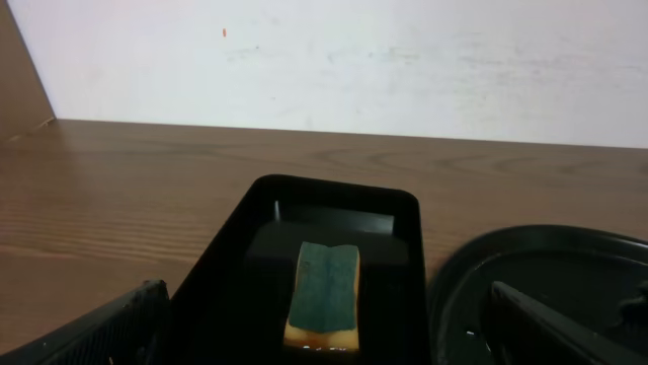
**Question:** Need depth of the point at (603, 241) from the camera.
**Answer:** It's about 34.8 cm away.

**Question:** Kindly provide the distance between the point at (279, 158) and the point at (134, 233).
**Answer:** Looks like 23.2 cm.

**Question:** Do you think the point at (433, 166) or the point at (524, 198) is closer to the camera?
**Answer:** The point at (524, 198) sits closer.

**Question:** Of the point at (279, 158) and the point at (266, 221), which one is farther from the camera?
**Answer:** The more distant is the point at (279, 158).

